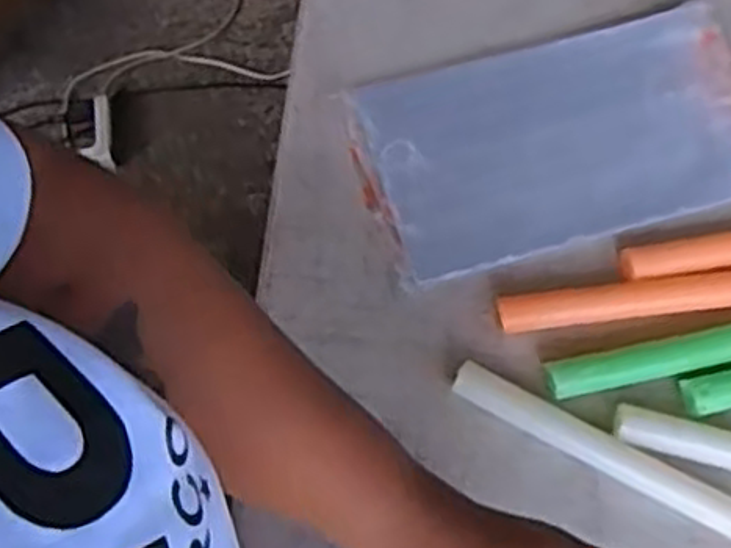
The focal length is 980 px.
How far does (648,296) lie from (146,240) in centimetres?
38.2

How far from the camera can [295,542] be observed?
59.4cm

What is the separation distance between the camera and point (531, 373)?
0.63 metres

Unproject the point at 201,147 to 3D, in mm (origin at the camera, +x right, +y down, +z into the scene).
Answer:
(-255, -201, 1530)

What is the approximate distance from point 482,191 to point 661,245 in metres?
0.12

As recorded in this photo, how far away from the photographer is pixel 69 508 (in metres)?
0.24

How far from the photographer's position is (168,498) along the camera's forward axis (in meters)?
0.27

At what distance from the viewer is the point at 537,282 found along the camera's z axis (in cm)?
65.0

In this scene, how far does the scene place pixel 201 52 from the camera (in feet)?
5.17

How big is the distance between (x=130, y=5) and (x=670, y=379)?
120.1 centimetres

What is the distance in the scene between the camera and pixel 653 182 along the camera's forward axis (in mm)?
673

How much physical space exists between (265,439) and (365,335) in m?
0.26

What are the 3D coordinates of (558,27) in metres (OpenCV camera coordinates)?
(0.146, -0.188, 0.727)

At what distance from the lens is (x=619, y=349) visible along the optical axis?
2.088ft

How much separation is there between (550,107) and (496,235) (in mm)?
107

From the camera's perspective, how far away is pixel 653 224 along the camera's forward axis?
0.66 metres

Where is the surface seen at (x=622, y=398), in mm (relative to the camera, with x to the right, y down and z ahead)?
(162, 76, 630)
